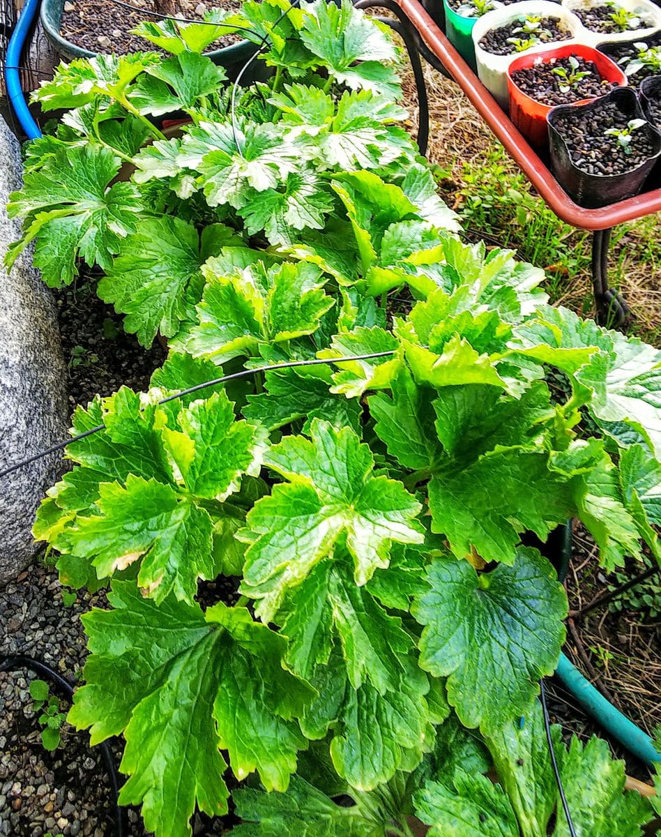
Measured along its longest side, the square nursery pot at (537, 109) is about 0.101 metres.
Tip to tip, the plastic plant pot rim at (556, 54) measures about 0.103 metres.
